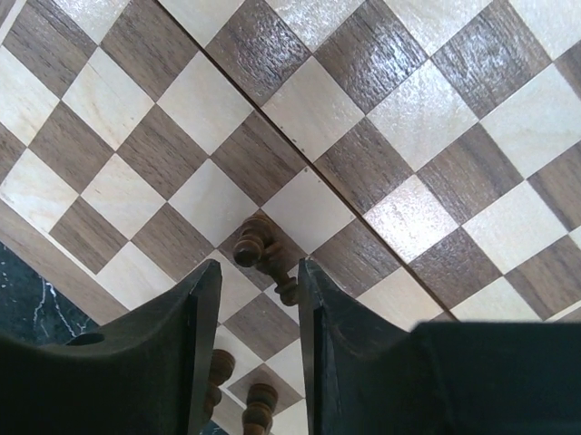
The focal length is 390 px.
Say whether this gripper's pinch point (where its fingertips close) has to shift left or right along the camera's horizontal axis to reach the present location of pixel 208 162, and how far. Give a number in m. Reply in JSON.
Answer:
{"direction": "left", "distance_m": 0.022}

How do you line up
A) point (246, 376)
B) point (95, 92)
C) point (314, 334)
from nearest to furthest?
point (314, 334) → point (95, 92) → point (246, 376)

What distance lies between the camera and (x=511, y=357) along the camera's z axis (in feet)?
0.107

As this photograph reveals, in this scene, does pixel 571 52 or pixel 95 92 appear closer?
pixel 571 52

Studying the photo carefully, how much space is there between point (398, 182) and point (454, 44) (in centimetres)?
5.3

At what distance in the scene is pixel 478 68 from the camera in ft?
0.473

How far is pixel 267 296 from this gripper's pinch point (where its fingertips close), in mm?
44

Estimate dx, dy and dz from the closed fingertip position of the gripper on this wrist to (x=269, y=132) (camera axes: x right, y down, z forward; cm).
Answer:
(0.4, -5.3, 1.1)

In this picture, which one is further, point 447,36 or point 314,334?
point 447,36

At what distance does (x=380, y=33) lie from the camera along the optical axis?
0.468 feet

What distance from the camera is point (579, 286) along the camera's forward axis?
0.558ft

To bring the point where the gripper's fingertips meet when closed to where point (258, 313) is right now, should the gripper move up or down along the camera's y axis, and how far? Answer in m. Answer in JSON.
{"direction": "down", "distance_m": 0.028}

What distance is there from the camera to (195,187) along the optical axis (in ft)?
0.561

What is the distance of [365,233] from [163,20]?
0.117 metres

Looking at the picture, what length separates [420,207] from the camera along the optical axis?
6.47 inches

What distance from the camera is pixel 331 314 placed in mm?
89

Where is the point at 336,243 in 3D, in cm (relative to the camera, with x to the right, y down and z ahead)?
(2.0, 1.1, 17.4)

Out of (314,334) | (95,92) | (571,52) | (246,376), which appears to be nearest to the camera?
(314,334)

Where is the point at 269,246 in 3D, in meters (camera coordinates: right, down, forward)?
(-0.010, 0.013, 0.174)

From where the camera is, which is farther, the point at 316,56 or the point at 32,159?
the point at 32,159

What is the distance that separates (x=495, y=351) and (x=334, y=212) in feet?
0.449

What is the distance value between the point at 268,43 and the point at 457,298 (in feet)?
0.442

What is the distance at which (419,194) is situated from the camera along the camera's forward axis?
0.162 m

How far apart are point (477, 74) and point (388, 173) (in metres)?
0.047

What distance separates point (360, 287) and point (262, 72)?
10.2 centimetres

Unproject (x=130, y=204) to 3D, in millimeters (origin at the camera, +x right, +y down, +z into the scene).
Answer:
(-73, -6, 177)

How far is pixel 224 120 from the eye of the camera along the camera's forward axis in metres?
0.159
